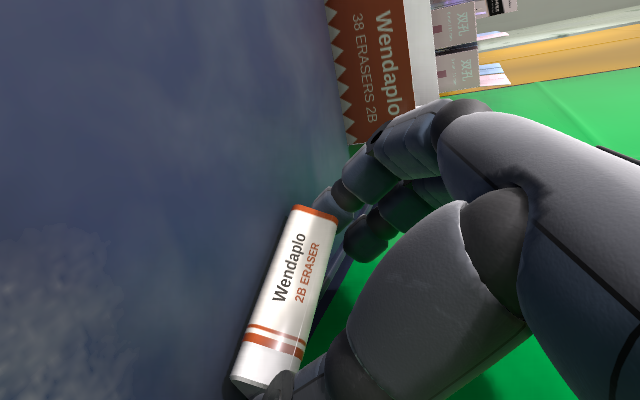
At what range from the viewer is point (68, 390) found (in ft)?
0.258

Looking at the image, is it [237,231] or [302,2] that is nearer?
[237,231]

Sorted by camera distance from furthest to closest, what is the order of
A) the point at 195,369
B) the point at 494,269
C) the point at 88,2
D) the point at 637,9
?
the point at 637,9 > the point at 195,369 > the point at 88,2 > the point at 494,269

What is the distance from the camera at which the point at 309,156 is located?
0.194 m

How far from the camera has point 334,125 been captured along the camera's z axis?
230mm

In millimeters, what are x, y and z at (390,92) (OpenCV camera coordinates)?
(39, -59, 231)

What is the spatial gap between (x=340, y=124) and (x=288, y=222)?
0.327 feet

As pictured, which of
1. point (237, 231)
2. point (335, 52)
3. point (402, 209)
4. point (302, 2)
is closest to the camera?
point (237, 231)

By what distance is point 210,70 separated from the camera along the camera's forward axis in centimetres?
12.7

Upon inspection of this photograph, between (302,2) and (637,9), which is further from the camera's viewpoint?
(637,9)

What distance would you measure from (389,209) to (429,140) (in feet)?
0.151

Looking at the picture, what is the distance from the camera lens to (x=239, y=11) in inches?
5.71

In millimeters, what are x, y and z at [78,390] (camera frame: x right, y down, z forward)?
(-46, 37, 80)

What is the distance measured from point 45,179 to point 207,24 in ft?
0.237

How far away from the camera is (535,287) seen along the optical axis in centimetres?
5.9

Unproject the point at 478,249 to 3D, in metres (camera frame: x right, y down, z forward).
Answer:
(0.026, 0.008, 0.069)

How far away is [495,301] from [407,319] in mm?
15

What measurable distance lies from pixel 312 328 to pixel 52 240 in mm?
117

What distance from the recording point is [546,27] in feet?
7.315

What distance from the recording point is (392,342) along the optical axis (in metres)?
0.075

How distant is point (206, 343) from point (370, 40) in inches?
6.94

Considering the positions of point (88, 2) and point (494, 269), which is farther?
point (88, 2)

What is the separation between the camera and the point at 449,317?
2.74 inches
